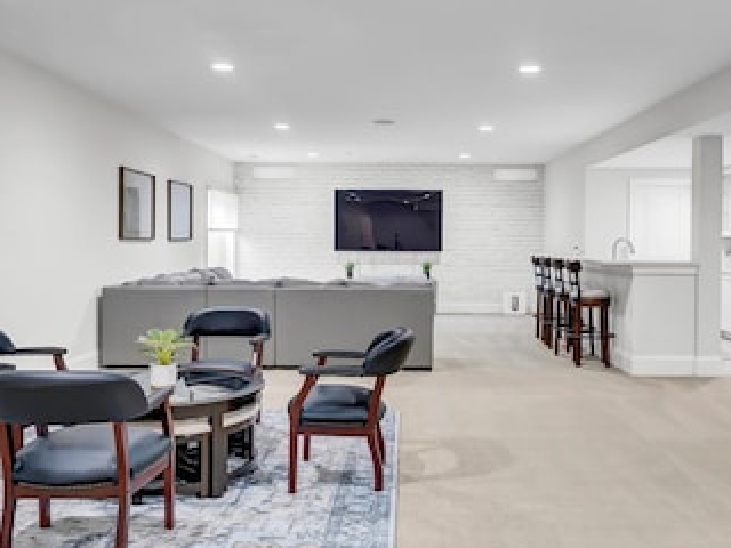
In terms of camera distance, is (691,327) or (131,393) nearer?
(131,393)

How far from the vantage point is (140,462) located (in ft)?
9.47

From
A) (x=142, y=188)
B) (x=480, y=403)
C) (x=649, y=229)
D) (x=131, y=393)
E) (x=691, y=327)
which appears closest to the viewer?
(x=131, y=393)

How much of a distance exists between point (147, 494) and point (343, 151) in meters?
7.57

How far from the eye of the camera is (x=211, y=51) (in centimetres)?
504

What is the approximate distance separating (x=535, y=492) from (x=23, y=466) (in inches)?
87.8

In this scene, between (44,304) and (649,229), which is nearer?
(44,304)

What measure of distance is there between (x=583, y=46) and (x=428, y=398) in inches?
109

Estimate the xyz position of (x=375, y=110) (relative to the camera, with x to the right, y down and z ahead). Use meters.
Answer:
(0.11, -1.59, 7.19)

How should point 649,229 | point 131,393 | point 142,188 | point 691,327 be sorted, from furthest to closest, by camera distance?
point 649,229 > point 142,188 > point 691,327 > point 131,393

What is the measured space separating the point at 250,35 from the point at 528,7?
1.73m

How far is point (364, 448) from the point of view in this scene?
436 cm

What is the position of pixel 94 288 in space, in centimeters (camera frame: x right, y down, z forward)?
(-238, 12, 679)

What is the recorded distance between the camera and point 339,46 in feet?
15.9

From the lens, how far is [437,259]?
12.1 metres

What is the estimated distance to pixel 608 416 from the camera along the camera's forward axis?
516cm

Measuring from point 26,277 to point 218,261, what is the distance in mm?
6274

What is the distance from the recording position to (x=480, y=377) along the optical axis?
21.5 ft

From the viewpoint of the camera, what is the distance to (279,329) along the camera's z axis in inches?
271

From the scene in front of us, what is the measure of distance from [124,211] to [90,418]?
5030mm

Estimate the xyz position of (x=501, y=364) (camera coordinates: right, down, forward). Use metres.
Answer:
(1.32, 0.86, 7.25)

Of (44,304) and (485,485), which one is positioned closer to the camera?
(485,485)

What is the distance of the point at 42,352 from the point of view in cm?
404
